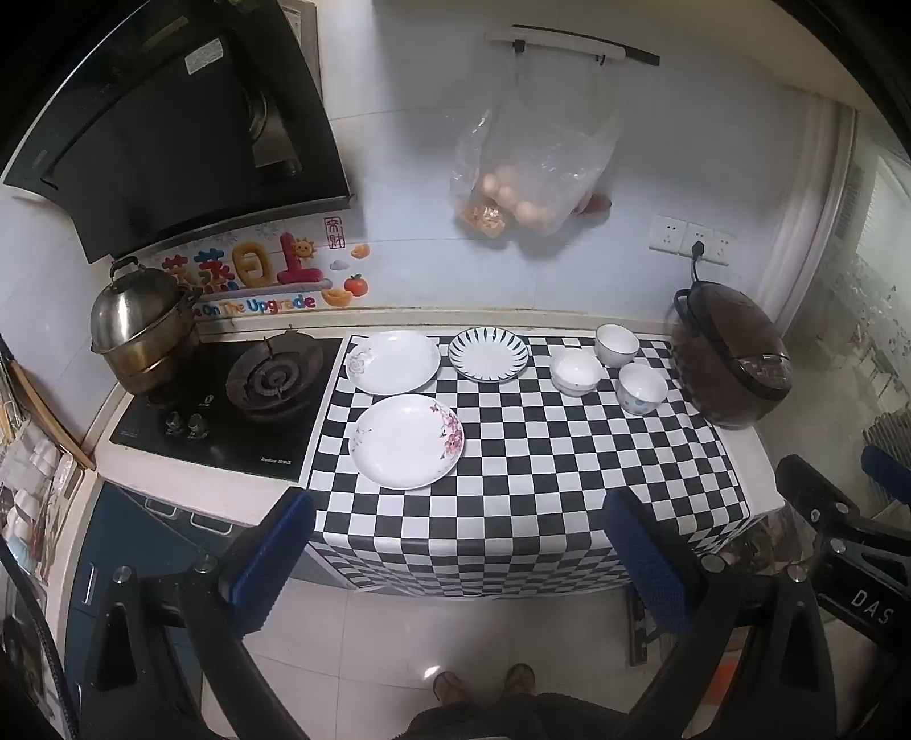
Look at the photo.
Depth-wise, of the blue-striped plate located at [488, 353] and the blue-patterned bowl located at [642, 389], the nearer is the blue-patterned bowl.
Of the two, the plain white plate located at [394, 362] and the brown rice cooker located at [732, 365], the one nearest the camera is the brown rice cooker.
Between the pink-flowered plate located at [406, 442] and the brown rice cooker located at [732, 365], the distance is 64.6 centimetres.
Straight-line distance, the gas hob located at [274, 379] to the back bowl located at [616, 345]: 78.7 centimetres.
